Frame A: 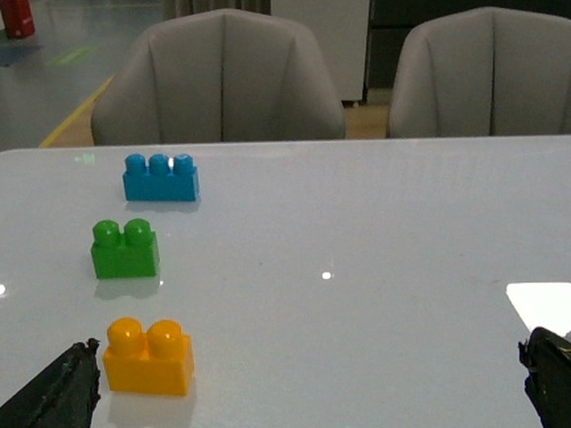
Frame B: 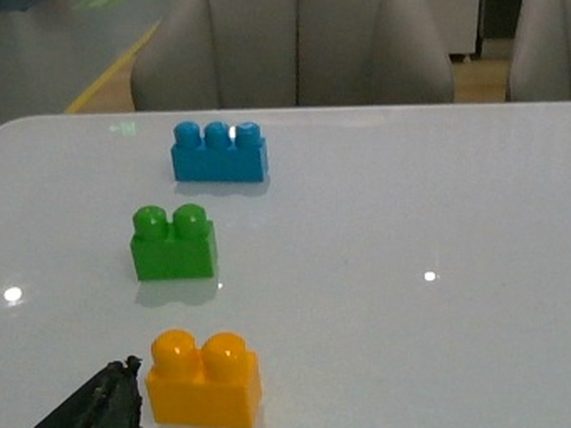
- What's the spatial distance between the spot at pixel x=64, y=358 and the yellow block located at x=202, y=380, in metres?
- 0.143m
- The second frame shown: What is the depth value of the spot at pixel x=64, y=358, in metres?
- 0.495m
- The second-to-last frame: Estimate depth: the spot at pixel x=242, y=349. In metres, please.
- 0.459m
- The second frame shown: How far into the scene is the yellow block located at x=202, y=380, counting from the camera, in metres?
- 0.403m
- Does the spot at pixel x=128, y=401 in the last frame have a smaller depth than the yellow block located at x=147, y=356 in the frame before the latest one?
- yep
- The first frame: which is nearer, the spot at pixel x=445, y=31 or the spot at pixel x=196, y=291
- the spot at pixel x=196, y=291
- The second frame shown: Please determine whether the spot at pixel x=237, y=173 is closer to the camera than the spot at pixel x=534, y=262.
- nope
